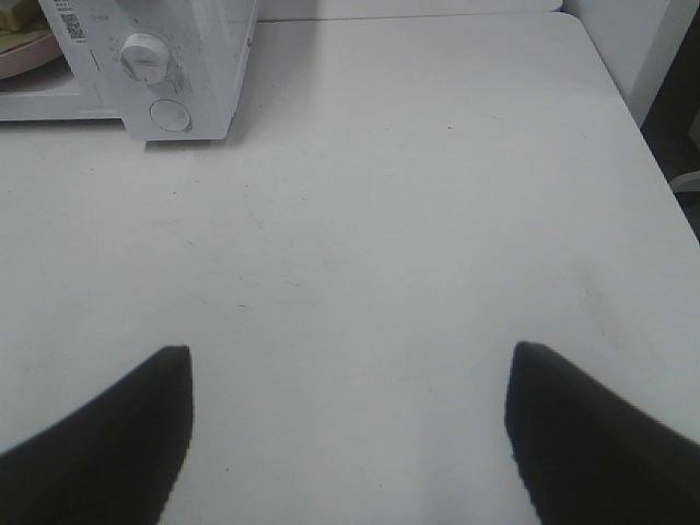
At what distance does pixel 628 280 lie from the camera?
42.8 cm

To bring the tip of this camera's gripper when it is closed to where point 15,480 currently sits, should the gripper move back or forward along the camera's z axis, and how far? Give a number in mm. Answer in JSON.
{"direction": "back", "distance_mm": 52}

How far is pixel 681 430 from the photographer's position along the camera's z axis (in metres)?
0.354

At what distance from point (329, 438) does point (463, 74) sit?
42.3 cm

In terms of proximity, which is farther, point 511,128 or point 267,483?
point 511,128

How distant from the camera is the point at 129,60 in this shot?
0.438 metres

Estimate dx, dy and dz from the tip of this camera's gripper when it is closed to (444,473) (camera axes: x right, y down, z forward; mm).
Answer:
(59, 113, 221)

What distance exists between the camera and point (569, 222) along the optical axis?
467mm

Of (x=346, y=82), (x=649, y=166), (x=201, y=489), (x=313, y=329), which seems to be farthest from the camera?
(x=346, y=82)

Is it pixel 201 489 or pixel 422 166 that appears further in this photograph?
pixel 422 166

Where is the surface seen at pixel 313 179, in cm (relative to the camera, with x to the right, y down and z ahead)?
(-3.4, -5.7, 50.9)

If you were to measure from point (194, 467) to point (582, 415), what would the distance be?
316 mm

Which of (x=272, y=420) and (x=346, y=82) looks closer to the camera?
(x=272, y=420)

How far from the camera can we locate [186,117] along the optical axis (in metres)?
0.501

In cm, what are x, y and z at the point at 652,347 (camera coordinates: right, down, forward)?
(21.4, 7.5, 39.1)

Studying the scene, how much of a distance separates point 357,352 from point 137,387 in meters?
0.308

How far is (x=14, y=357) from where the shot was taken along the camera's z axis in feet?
1.325

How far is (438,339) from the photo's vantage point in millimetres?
400

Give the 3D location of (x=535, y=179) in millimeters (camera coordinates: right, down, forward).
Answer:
(169, -56, 501)

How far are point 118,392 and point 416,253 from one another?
1.213 ft

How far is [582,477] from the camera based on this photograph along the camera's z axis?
8.9 centimetres

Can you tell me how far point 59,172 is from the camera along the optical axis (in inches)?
20.77

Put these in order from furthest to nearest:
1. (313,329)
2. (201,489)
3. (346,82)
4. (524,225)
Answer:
(346,82), (524,225), (313,329), (201,489)

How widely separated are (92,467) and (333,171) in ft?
1.479

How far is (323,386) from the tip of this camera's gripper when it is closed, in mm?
269

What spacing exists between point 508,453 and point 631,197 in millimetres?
265

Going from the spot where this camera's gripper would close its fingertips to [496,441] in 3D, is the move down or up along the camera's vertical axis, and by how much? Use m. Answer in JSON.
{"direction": "down", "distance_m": 0.097}
